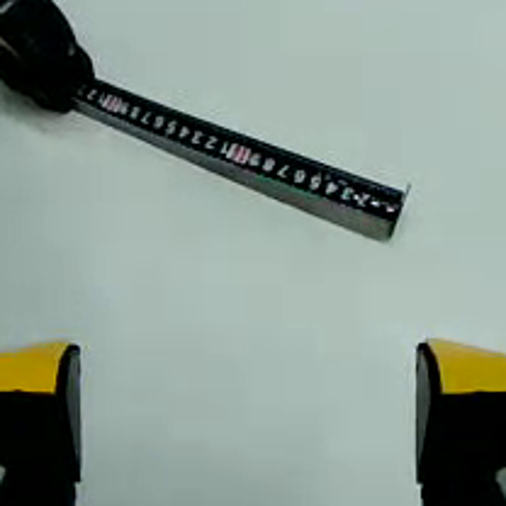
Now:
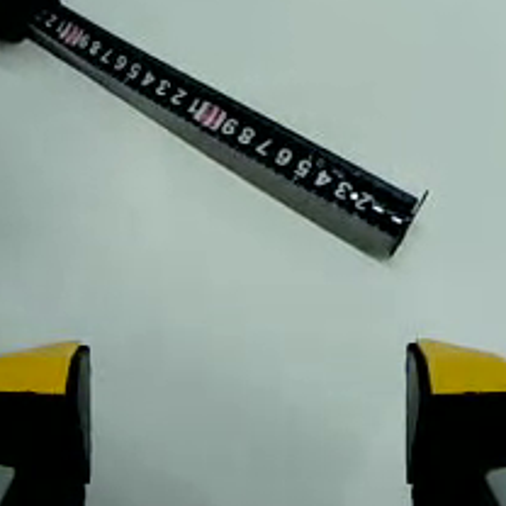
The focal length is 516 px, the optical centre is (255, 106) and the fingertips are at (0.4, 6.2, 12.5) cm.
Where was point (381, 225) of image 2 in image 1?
[379, 214]
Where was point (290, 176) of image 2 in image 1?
[307, 189]
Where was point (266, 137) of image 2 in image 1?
[284, 164]
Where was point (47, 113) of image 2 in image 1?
[95, 170]
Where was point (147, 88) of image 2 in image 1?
[184, 139]
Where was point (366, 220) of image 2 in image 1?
[367, 212]
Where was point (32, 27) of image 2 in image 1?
[76, 101]
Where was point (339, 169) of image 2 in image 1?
[342, 178]
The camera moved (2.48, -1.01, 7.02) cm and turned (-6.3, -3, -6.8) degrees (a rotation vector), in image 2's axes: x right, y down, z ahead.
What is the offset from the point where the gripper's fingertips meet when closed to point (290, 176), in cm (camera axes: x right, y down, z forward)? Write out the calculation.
Same point in image 1: (307, 189)
Lens distortion: small
Corrected for the turn = (307, 189) rotated by (6.3, 3, 6.8) degrees = (327, 139)
Disparity in x = 327 − 290 = 37 px
Pixels from centre = 327 − 255 = 72 px
Depth = (focal length × move right − pixels from centre × move ahead) ÷ disparity = (516 × 2.48 − 72 × 7.02) ÷ 37 = (1279.68 − 505.44) ÷ 37 = 774.24 ÷ 37 = 20.9 cm
Right of the camera = (x − centre x) × depth ÷ focal length = (290 − 255) × 20.9 ÷ 516 = 1.4 cm
Down from the camera = (y − centre y) × depth ÷ focal length = (176 − 106) × 20.9 ÷ 516 = 2.8 cm
From the fingertips = (right, down, depth) − fingertips = (1.4, 2.8, 20.9) − (0.4, 6.2, 12.5) = (1.0, -3.4, 8.4) cm
Between the fingers? no
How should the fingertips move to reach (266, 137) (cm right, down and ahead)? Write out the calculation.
Same point in image 1: (284, 164)
Lens distortion: small
Corrected for the turn = (284, 164) rotated by (6.3, 3, 6.8) degrees = (307, 112)
Disparity in x = 307 − 266 = 41 px
Pixels from centre = 307 − 255 = 52 px
Depth = (focal length × move right − pixels from centre × move ahead) ÷ disparity = (516 × 2.48 − 52 × 7.02) ÷ 41 = (1279.68 − 365.04) ÷ 41 = 914.64 ÷ 41 = 22.3 cm
Right of the camera = (x − centre x) × depth ÷ focal length = (266 − 255) × 22.3 ÷ 516 = 0.5 cm
Down from the camera = (y − centre y) × depth ÷ focal length = (137 − 106) × 22.3 ÷ 516 = 1.3 cm
From the fingertips = (right, down, depth) − fingertips = (0.5, 1.3, 22.3) − (0.4, 6.2, 12.5) = (0.1, -4.9, 9.8) cm
Between the fingers? no
